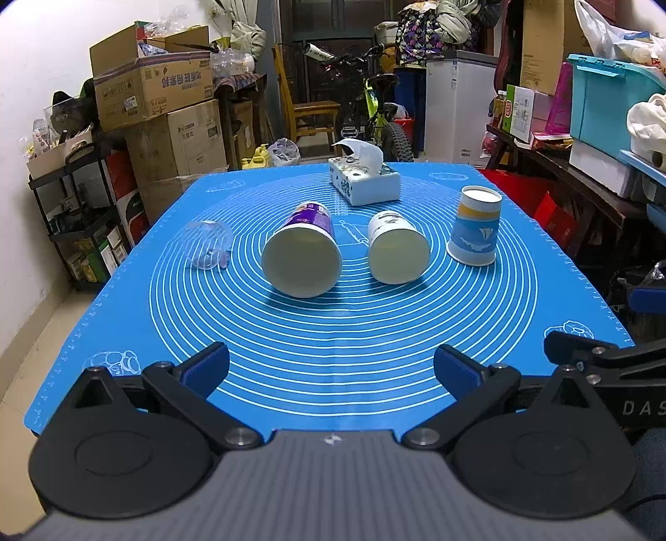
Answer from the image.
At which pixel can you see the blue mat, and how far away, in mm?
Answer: x=333, y=333, 285mm
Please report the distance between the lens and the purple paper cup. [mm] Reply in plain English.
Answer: The camera sees the purple paper cup at a depth of 301mm.
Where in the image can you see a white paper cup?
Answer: x=398, y=254
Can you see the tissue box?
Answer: yes
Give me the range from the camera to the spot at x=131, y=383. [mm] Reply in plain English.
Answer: The estimated depth of the spot at x=131, y=383 from the camera is 82mm.
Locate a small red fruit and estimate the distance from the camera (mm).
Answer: I don't see any small red fruit in this image.
